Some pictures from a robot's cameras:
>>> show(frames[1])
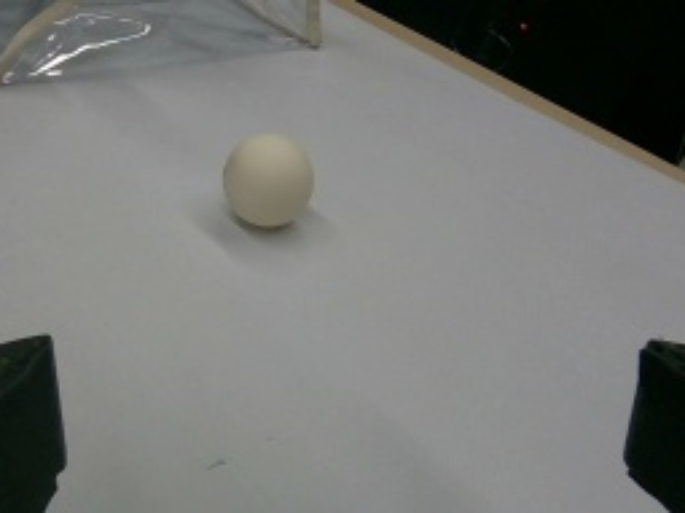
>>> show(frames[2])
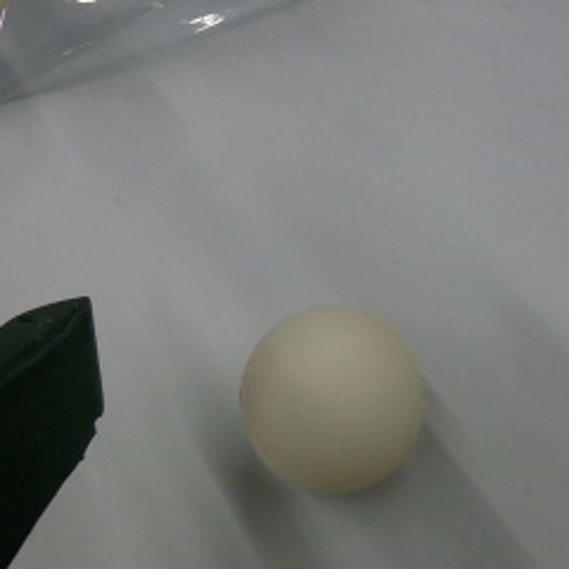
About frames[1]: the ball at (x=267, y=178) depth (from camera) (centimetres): 23.9
